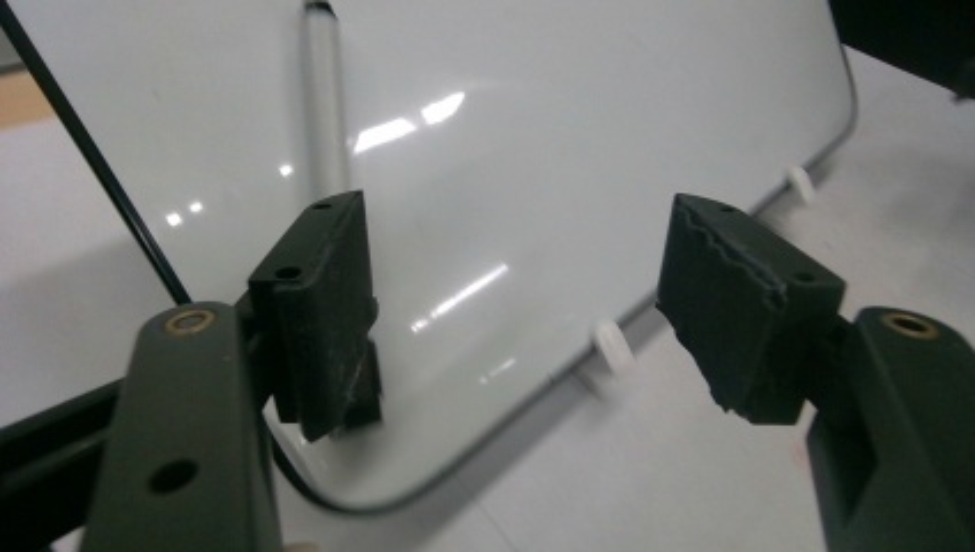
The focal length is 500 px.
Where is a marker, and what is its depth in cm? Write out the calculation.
Pixel: (325, 104)
Edges: (303, 100), (342, 97)
Span in the image = √((342 − 303)² + (100 − 97)²) = 39 px
Physical span ≈ 1.1 cm
Depth = focal length × physical span ÷ span in the image = 500 × 1.1 ÷ 39 = 14.1 cm
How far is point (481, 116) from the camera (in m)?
0.176
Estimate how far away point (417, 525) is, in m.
0.175
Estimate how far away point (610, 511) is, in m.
0.185
